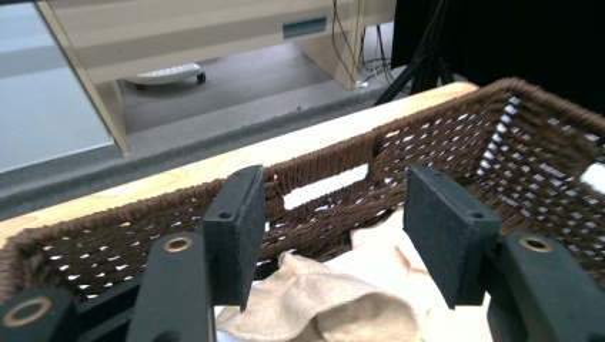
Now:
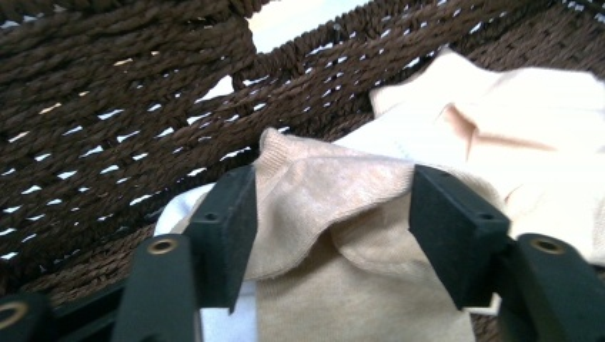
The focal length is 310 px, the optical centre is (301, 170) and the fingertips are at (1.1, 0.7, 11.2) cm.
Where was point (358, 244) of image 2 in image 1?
[333, 331]
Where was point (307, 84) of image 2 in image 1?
[311, 227]
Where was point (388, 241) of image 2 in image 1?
[350, 330]
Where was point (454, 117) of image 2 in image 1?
[399, 254]
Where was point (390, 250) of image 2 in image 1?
[350, 336]
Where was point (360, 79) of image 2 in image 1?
[344, 223]
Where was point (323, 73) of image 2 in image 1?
[321, 221]
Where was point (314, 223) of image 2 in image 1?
[308, 312]
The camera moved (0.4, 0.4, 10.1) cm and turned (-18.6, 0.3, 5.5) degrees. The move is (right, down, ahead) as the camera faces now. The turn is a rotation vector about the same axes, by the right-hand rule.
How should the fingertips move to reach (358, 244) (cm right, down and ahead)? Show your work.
Match in image 1: (333, 331)
Lens distortion: small
Without the rotation = (333, 331) rotated by (18.6, -0.3, -5.5) degrees = (337, 215)
Parallax in y = 215 - 244 = -29 px
Pixels from centre = 215 - 170 = 45 px
Depth = (focal length · move down - pixels from centre · move ahead) / parallax = (310 · 0.4 - 45 · 10.1) / (-29) = (124 - 454.5) / (-29) = -330.5 / (-29) = 11.4 cm
Right of the camera = (x - centre x) · depth / focal length = (358 - 301) · 11.4 / 310 = 2.1 cm
Down from the camera = (y - centre y) · depth / focal length = (244 - 170) · 11.4 / 310 = 2.7 cm
From the fingertips = (right, down, depth) - fingertips = (2.1, 2.7, 11.4) - (1.1, 0.7, 11.2) = (1.0, 2.0, 0.2) cm
Between the fingers? no
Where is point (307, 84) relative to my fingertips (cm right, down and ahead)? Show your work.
Match in image 1: (311, 227)
Lens distortion: small
Without the rotation = (311, 227) rotated by (18.6, -0.3, -5.5) degrees = (310, 124)
Parallax in y = 124 - 84 = 40 px
Pixels from centre = 124 - 170 = -46 px
Depth = (focal length · move down - pixels from centre · move ahead) / parallax = (310 · 0.4 - (-46) · 10.1) / 40 = (124 - (-464.6)) / 40 = 588.6 / 40 = 14.7 cm
Right of the camera = (x - centre x) · depth / focal length = (307 - 301) · 14.7 / 310 = 0.3 cm
Down from the camera = (y - centre y) · depth / focal length = (84 - 170) · 14.7 / 310 = -4.1 cm
From the fingertips = (right, down, depth) - fingertips = (0.3, -4.1, 14.7) - (1.1, 0.7, 11.2) = (-0.8, -4.8, 3.5) cm
Between the fingers? no
